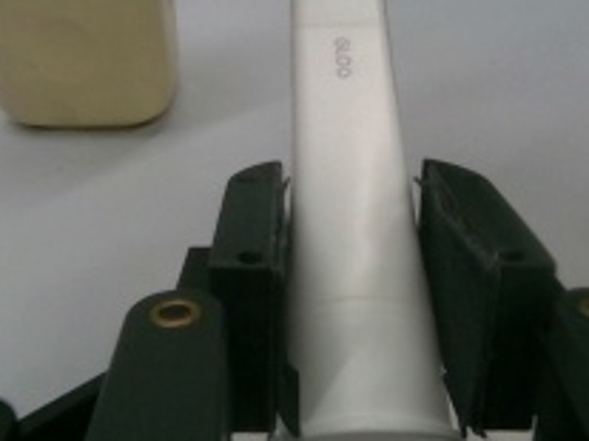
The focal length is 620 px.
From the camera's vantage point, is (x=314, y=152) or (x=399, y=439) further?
(x=314, y=152)

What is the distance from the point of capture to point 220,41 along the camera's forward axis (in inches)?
14.64

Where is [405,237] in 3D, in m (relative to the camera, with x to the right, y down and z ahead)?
(0.015, 0.002, 0.086)

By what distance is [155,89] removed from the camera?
284mm

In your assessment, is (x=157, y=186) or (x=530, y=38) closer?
(x=157, y=186)

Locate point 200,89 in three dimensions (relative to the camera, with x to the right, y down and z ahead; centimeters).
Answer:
(-5.1, -7.1, 32.8)

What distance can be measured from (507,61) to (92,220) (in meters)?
0.258

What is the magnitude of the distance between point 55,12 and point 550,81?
0.869 ft

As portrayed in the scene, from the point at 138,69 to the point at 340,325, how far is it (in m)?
0.224

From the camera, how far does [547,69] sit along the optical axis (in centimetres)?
35.8

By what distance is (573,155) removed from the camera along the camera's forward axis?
0.964 feet

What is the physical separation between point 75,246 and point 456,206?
0.623 feet

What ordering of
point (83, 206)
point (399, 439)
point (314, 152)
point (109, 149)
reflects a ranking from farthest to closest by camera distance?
1. point (109, 149)
2. point (83, 206)
3. point (314, 152)
4. point (399, 439)

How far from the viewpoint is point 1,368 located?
0.640 ft

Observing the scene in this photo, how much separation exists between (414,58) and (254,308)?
1.065 ft

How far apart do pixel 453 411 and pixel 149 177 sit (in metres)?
0.215

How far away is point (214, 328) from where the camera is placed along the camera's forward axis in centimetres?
6.1

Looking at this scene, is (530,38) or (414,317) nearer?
(414,317)

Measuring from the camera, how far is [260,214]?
0.079 m

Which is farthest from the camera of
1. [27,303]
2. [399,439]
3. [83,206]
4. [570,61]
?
[570,61]

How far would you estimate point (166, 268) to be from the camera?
9.04 inches

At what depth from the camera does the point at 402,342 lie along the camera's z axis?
76 millimetres

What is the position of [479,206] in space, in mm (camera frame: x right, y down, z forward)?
(23, -2, 78)
